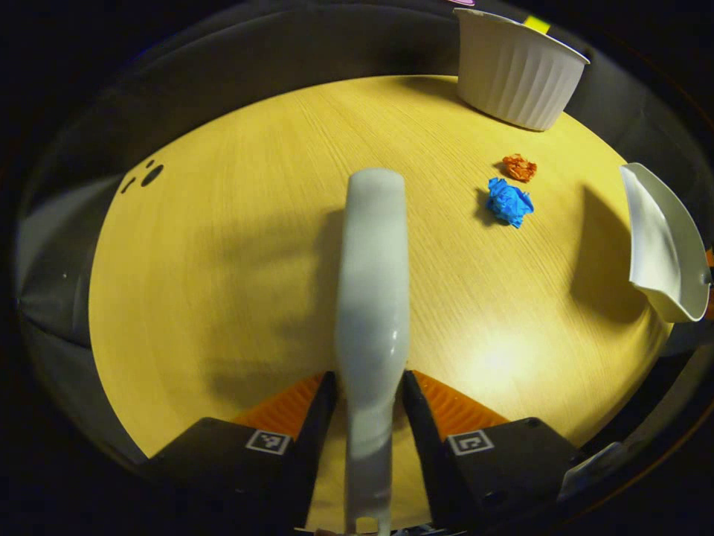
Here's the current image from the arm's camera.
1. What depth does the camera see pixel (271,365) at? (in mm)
It's about 148 millimetres away.
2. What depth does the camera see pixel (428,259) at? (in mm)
It's about 168 millimetres away.
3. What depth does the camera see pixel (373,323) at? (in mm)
It's about 101 millimetres away.
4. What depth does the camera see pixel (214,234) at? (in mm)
It's about 194 millimetres away.
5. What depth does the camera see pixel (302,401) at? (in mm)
It's about 97 millimetres away.
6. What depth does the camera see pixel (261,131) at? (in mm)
It's about 257 millimetres away.
